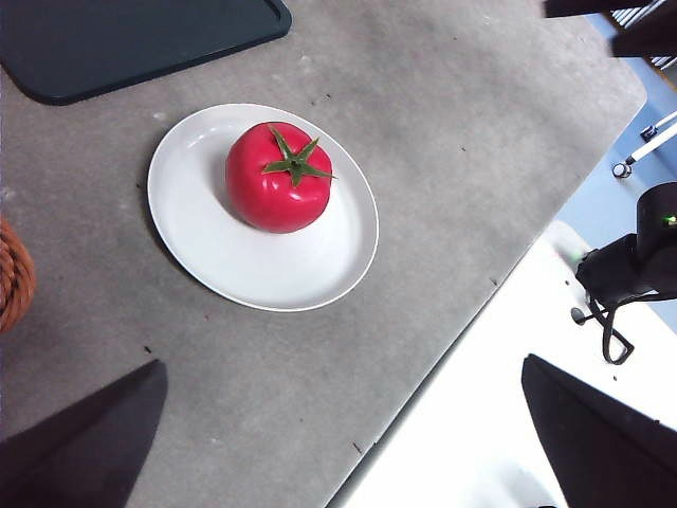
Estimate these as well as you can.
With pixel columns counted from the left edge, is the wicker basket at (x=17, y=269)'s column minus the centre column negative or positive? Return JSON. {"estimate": "negative"}
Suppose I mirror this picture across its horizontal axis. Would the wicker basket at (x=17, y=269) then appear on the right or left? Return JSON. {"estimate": "left"}
